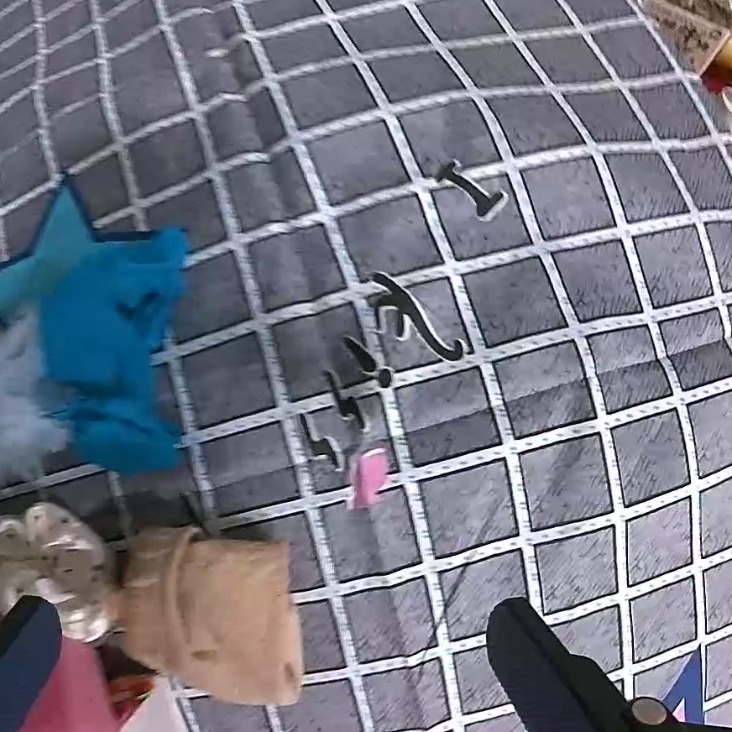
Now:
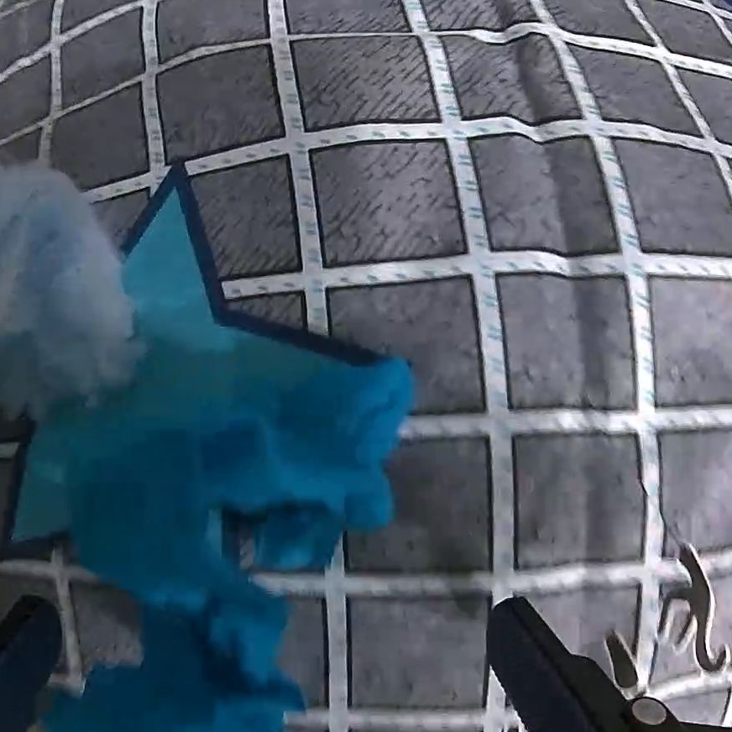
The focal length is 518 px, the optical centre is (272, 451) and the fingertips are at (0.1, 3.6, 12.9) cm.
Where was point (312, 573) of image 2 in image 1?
[159, 352]
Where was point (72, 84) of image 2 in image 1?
[1, 142]
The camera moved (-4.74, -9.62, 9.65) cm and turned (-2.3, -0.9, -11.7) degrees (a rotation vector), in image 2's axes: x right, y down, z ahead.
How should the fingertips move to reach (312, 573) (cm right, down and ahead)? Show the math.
Same point in image 1: (159, 352)
Lens distortion: small
Without the rotation = (159, 352) rotated by (2.3, 0.9, 11.7) degrees = (191, 310)
Disparity in y = 310 - 573 = -263 px
Pixels from centre = 310 - 451 = -141 px
Depth = (focal length · move down - pixels from centre · move ahead) / disparity = (518 · (-9.62) - (-141) · 9.65) / (-263) = (-4983.16 - (-1360.65)) / (-263) = -3622.51 / (-263) = 13.8 cm
Right of the camera = (x - centre x) · depth / focal length = (312 - 272) · 13.8 / 518 = 1.1 cm
Down from the camera = (y - centre y) · depth / focal length = (573 - 451) · 13.8 / 518 = 3.3 cm
From the fingertips = (right, down, depth) - fingertips = (1.1, 3.3, 13.8) - (0.1, 3.6, 12.9) = (1.0, -0.3, 0.9) cm
Between the fingers? maybe
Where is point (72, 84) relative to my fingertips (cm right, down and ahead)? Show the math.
Same point in image 1: (1, 142)
Lens distortion: too large to triangulate
Estimated depth ≈ 14.2 cm
Right of the camera ≈ -7.2 cm
Down from the camera ≈ -13.2 cm
From the fingertips = (right, down, depth) - fingertips = (-7.2, -13.2, 14.2) - (0.1, 3.6, 12.9) = (-7.3, -16.8, 1.3) cm
Between the fingers? no
